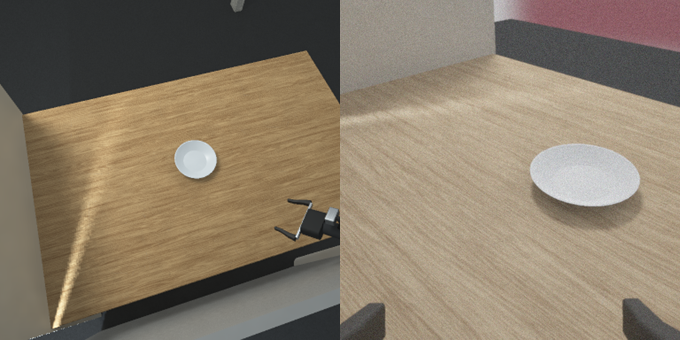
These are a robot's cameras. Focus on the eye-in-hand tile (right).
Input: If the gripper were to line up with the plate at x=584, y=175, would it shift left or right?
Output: Right
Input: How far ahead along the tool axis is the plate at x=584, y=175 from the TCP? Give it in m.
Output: About 0.402 meters
